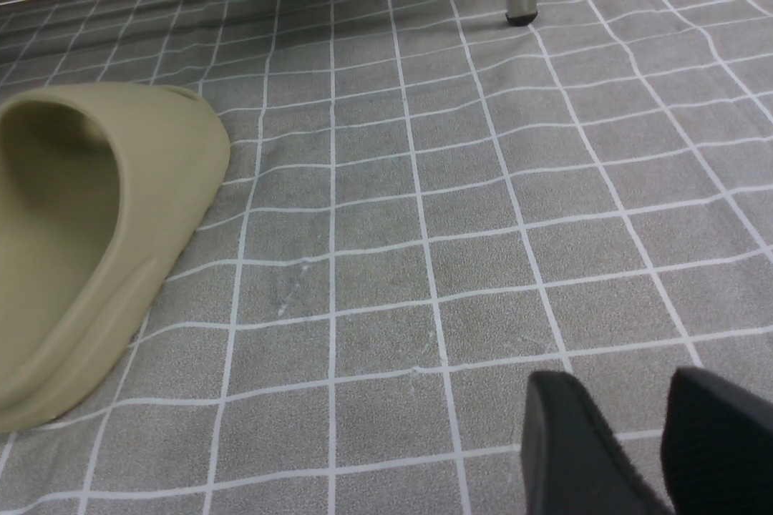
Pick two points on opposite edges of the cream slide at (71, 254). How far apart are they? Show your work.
Physical span ≈ 19.3 cm
Edge pixels: (13, 430), (128, 84)
Span in pixels = √((128 − 13)² + (430 − 84)²) = 365 px
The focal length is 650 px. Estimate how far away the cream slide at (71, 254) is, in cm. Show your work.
Distance from the camera = focal length × physical span ÷ span in pixels = 650 × 19.3 ÷ 365 = 34.4 cm
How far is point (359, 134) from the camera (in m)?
0.436
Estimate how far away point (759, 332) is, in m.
0.274
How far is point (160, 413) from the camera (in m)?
0.306
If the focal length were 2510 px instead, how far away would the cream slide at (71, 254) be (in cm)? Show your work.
Distance from the camera = focal length × physical span ÷ span in pixels = 2510 × 19.3 ÷ 365 = 132.7 cm
